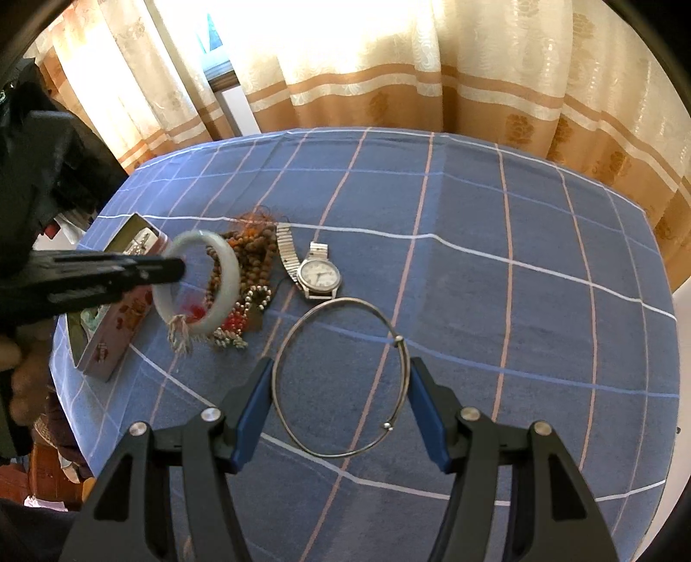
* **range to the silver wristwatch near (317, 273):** 21.0 centimeters
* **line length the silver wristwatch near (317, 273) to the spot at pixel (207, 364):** 12.2 centimeters
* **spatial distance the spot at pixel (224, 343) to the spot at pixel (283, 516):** 14.5 centimeters
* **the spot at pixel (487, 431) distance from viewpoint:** 6.2 centimeters
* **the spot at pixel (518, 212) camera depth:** 20.7 centimeters
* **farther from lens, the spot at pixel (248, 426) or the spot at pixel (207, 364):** The spot at pixel (207, 364)
